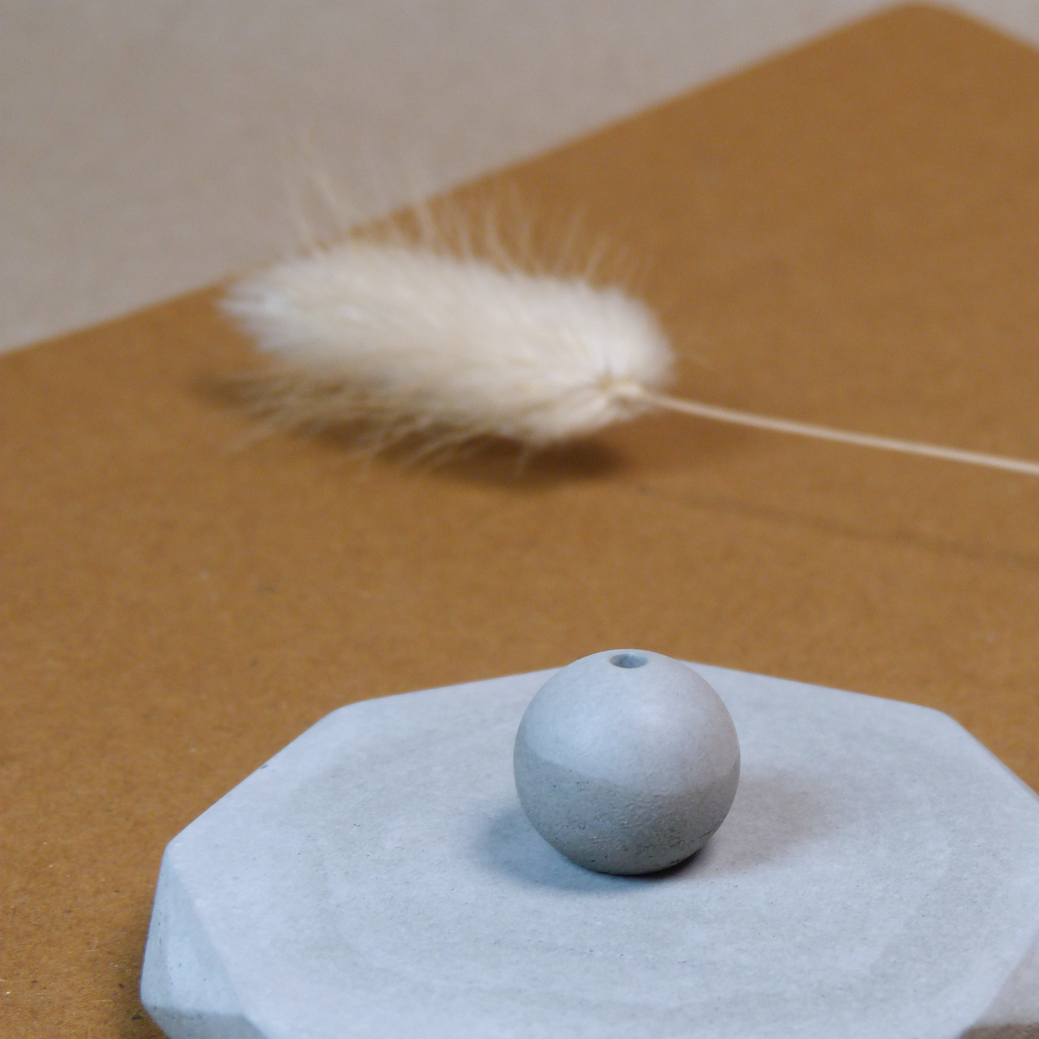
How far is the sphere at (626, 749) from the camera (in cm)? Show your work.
Endpoints: (513, 761), (739, 761)
Physical size ≈ 2.3 cm
Apparent size = 739 - 513 = 226 px
Focal length ≈ 3140 px
Distance from the camera = focal length × physical size / apparent size = 3140 × 2.3 / 226 = 32.0 cm
